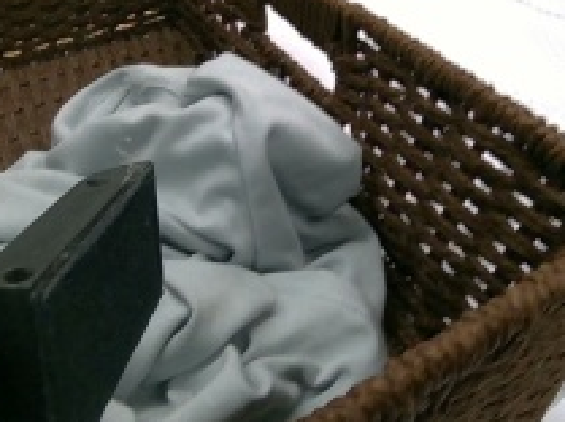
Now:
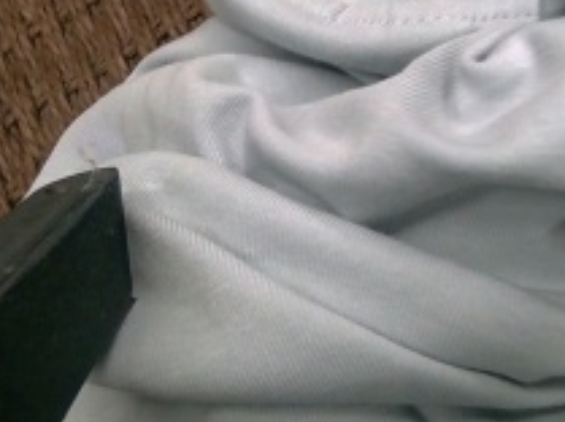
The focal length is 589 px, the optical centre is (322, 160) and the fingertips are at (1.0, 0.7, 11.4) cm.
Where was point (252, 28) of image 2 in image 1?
[75, 150]
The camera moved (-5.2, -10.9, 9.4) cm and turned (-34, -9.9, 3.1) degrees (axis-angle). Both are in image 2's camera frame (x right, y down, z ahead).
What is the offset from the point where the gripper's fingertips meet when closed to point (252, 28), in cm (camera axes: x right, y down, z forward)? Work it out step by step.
In image 1: (75, 150)
Lens distortion: small
Without the rotation = (75, 150) rotated by (34, 9.9, -3.1) degrees = (143, -224)
Parallax in y = -224 − 28 = -252 px
Pixels from centre = -224 − 160 = -384 px
Depth = (focal length × move down − pixels from centre × move ahead) / parallax = (589 × (-10.9) − (-384) × 9.4) / (-252) = (-6420.1 − (-3609.6)) / (-252) = -2810.5 / (-252) = 11.2 cm
Right of the camera = (x − centre x) × depth / focal length = (252 − 322) × 11.2 / 589 = -1.3 cm
Down from the camera = (y − centre y) × depth / focal length = (28 − 160) × 11.2 / 589 = -2.5 cm
Offset = (right, down, depth) − fingertips = (-1.3, -2.5, 11.2) − (1.0, 0.7, 11.4) = (-2.3, -3.2, -0.2) cm
Between the fingers? no
